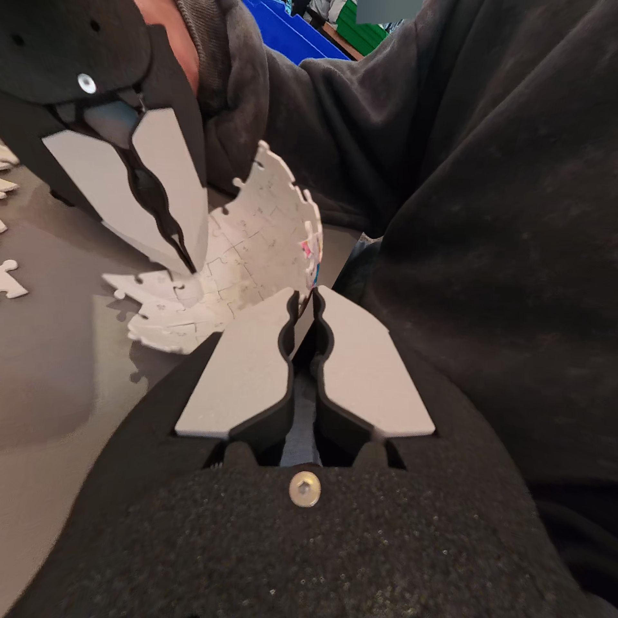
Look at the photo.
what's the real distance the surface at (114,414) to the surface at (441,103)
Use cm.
39.2 cm
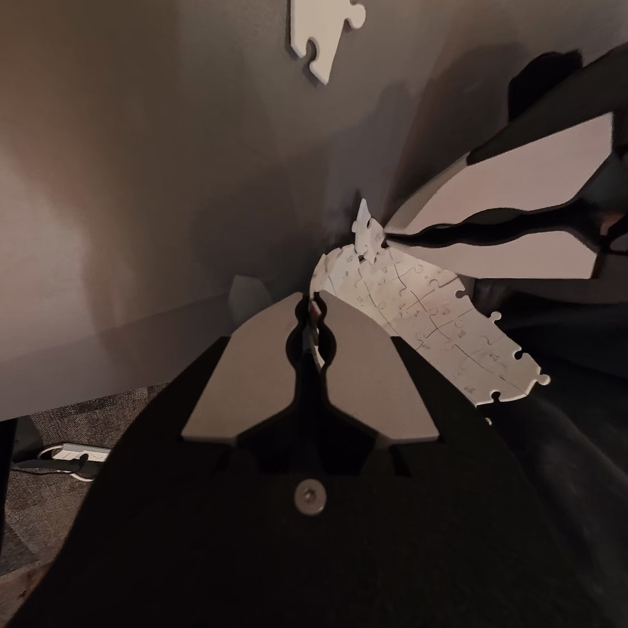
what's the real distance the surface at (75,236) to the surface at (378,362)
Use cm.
10.9 cm
